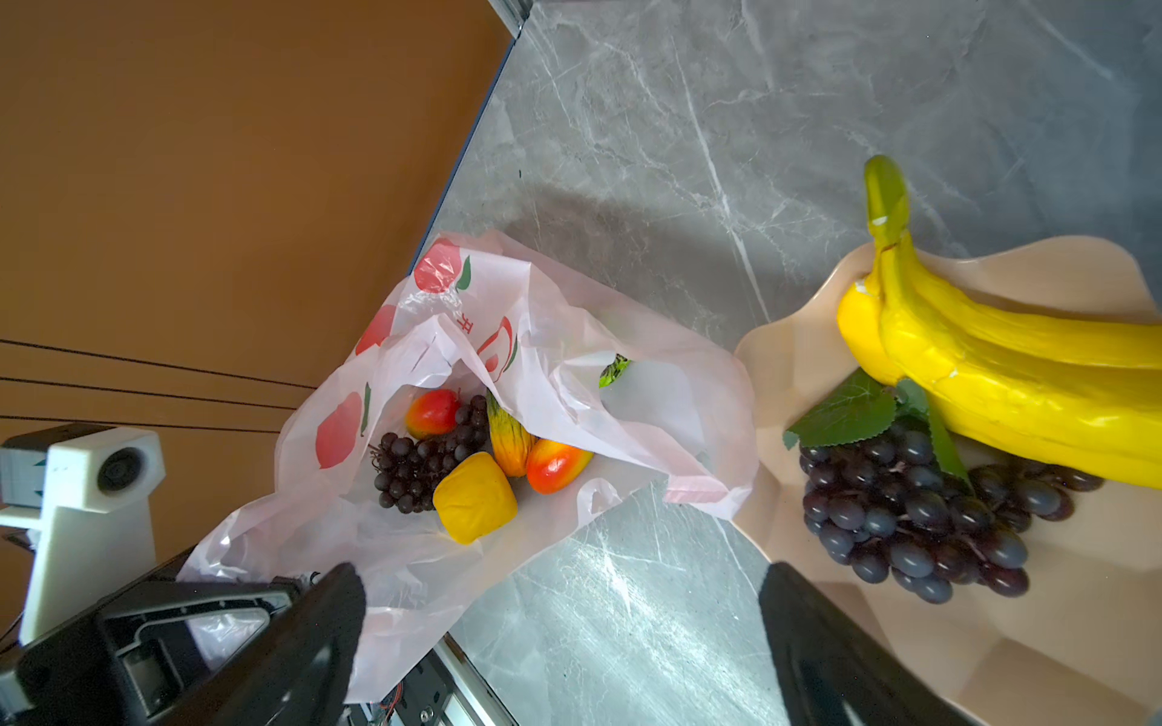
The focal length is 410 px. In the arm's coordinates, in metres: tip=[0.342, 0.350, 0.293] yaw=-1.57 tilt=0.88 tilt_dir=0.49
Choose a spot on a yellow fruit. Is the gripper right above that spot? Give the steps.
Yellow fruit: at (474, 497)
Spot straight below the gripper: (740, 513)
Gap right in the picture ≈ -0.225 m
Gap up in the picture ≈ 0.008 m
Picture right, in the arm's axes = (cos(yaw), sin(yaw)) = (cos(-1.57), sin(-1.57)) = (0.001, -1.000)
Picture up, in the arm's axes = (-sin(yaw), cos(yaw)) = (1.000, 0.001)
Move = gap right * picture right + gap up * picture up = -0.225 * (0.001, -1.000) + 0.008 * (1.000, 0.001) = (0.008, 0.225) m
Goal = tip + move = (0.342, 0.350) + (0.008, 0.225) = (0.350, 0.575) m
Distance to move = sqrt(0.008^2 + 0.225^2) = 0.225 m
Lined up (within 0.02 m)? 0.225 >= 0.02, so no
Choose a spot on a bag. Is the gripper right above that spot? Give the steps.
Bag: at (551, 323)
Spot straight below the gripper: (740, 513)
Gap right in the picture ≈ -0.083 m
Gap up in the picture ≈ 0.114 m
Picture right, in the arm's axes = (cos(yaw), sin(yaw)) = (cos(-1.57), sin(-1.57)) = (0.001, -1.000)
Picture up, in the arm's axes = (-sin(yaw), cos(yaw)) = (1.000, 0.001)
Move = gap right * picture right + gap up * picture up = -0.083 * (0.001, -1.000) + 0.114 * (1.000, 0.001) = (0.114, 0.083) m
Goal = tip + move = (0.342, 0.350) + (0.114, 0.083) = (0.456, 0.433) m
Distance to move = sqrt(0.114^2 + 0.083^2) = 0.141 m
Lined up (within 0.02 m)? 0.141 >= 0.02, so no
